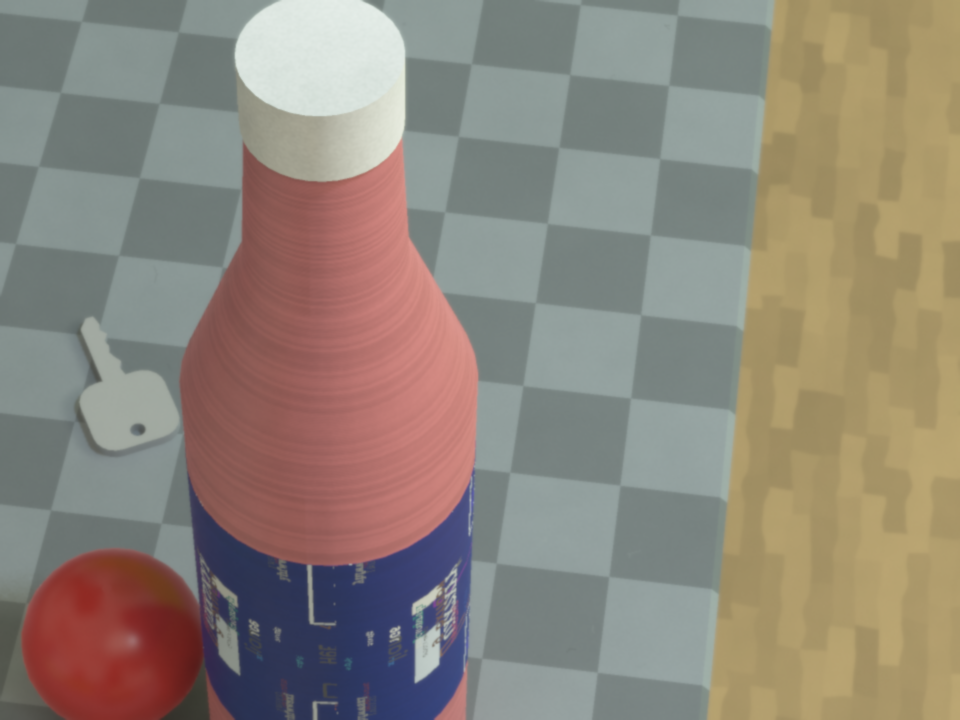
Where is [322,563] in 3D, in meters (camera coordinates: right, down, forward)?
(-0.032, 0.041, 0.595)

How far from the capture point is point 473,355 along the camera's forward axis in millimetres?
599

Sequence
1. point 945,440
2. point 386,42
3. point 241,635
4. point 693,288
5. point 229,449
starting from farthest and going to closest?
point 945,440
point 693,288
point 241,635
point 229,449
point 386,42

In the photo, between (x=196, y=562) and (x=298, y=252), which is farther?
(x=196, y=562)

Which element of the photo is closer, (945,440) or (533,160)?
(533,160)

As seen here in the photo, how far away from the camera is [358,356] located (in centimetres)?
56.1

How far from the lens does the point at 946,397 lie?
5.074 ft

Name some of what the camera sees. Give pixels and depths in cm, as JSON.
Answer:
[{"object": "bottle", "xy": [329, 401], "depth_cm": 56.5}, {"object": "key", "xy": [124, 402], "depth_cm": 76.0}]

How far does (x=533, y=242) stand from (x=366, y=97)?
0.940 feet

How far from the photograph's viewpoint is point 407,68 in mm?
840

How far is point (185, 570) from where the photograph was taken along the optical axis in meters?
0.732

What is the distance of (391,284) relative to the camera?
1.830 feet

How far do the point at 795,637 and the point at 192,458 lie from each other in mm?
889

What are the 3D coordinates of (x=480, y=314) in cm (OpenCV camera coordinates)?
(0.0, -1.2, 78.5)

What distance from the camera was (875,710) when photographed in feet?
4.683

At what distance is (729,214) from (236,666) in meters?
0.233

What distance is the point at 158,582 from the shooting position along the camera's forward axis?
2.240 feet

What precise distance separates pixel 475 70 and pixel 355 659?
0.858ft
